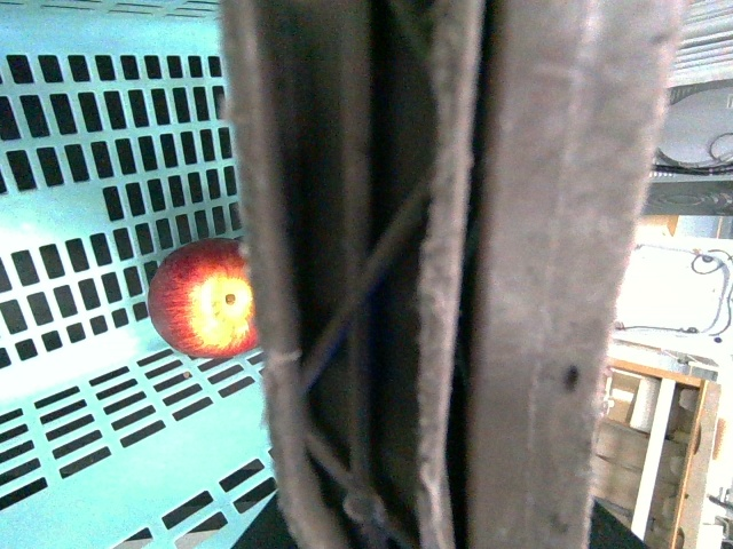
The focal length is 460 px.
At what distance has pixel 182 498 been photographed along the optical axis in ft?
0.710

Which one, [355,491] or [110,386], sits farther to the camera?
[110,386]

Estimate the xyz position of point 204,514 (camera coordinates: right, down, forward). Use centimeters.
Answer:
(-7.5, 10.9, 21.1)

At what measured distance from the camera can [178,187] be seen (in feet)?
0.946

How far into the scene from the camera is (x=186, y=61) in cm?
27.0

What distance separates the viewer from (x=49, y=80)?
229 millimetres

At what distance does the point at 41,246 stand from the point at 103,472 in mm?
126

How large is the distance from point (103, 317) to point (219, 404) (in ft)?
0.305

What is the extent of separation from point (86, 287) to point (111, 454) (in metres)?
0.099

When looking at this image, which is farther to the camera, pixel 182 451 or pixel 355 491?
pixel 182 451

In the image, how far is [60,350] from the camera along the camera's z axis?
271 mm

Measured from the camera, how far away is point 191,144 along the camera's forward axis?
28.7cm

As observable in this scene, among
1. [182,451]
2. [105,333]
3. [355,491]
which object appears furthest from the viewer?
[105,333]

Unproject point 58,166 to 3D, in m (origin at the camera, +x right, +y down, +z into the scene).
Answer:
(-0.164, -0.061, 0.243)

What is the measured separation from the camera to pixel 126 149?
0.859 ft

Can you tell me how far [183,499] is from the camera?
216 mm

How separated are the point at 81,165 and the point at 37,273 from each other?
0.066 metres

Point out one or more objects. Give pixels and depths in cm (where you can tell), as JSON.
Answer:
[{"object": "ribbed brown-grey handle", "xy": [551, 286]}, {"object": "apple", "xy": [205, 300], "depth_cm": 25.5}]
